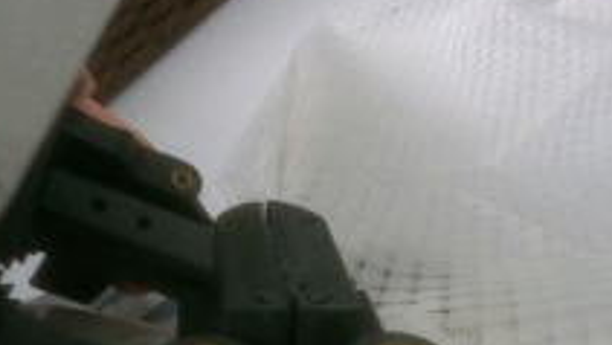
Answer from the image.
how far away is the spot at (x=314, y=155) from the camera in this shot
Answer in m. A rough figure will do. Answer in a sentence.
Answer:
The distance from the camera to the spot at (x=314, y=155) is 0.30 m.
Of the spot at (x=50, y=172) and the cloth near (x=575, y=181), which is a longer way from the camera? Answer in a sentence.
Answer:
As for the spot at (x=50, y=172) and the cloth near (x=575, y=181), the farther away is the cloth near (x=575, y=181).
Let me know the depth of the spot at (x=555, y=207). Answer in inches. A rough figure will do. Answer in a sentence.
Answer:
From the lens, the spot at (x=555, y=207) is about 11 in away.
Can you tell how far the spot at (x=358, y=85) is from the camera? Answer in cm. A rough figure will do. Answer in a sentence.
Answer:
The spot at (x=358, y=85) sits 32 cm from the camera.
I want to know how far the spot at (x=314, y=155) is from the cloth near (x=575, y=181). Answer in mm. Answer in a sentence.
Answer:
The direct distance between the spot at (x=314, y=155) and the cloth near (x=575, y=181) works out to 108 mm.
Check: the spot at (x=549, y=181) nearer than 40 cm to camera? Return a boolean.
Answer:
true
